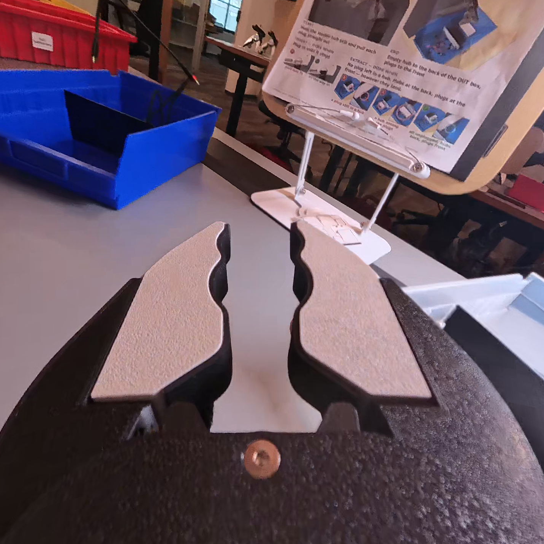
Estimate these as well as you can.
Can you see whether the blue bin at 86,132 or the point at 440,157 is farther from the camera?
blue bin at 86,132
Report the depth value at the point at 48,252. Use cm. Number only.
29.5
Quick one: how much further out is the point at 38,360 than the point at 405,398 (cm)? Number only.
15.4
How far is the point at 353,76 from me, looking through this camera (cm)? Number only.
39.0
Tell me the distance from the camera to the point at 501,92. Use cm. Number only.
33.4
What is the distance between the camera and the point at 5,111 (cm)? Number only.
37.0
